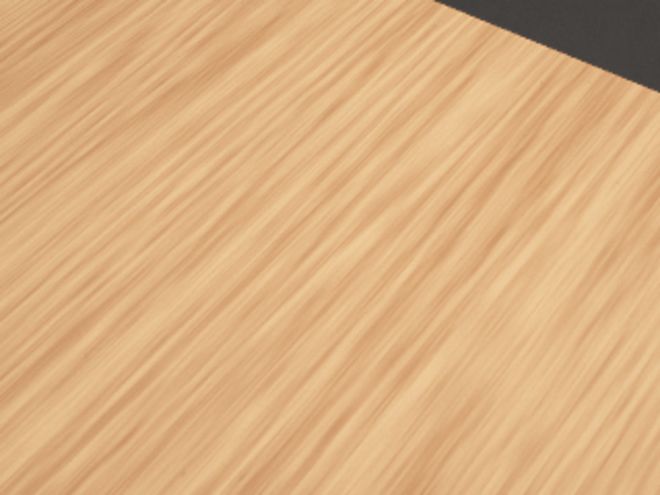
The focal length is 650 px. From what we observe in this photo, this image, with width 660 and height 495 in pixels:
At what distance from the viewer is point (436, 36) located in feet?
0.72

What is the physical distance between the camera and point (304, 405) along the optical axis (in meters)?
0.15

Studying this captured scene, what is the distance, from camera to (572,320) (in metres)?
0.15

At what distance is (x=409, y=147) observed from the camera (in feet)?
0.64

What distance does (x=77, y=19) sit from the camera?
0.26m

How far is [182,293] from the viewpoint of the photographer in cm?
17.9

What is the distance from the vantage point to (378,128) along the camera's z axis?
20.0 cm
